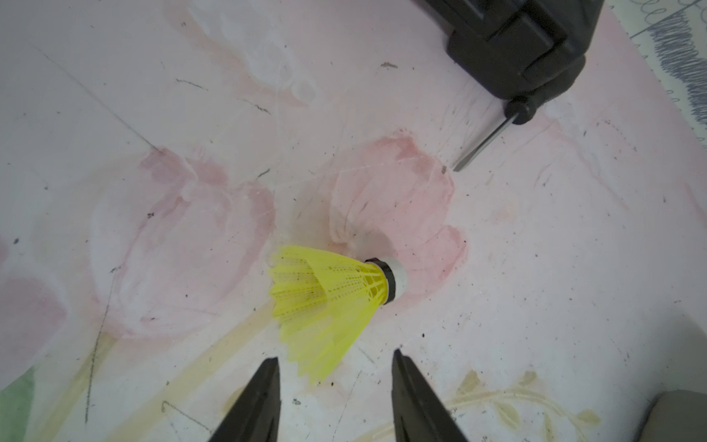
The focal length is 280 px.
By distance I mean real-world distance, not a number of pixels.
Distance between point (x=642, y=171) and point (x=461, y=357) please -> Looks like 0.279 meters.
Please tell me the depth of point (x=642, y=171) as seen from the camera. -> Roughly 0.304 meters from the viewpoint.
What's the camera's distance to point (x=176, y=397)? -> Approximately 0.141 meters.
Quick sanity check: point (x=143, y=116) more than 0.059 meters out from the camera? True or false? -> True.
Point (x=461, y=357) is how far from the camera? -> Looks like 0.206 meters.
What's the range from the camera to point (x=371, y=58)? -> I'd say 0.201 meters.
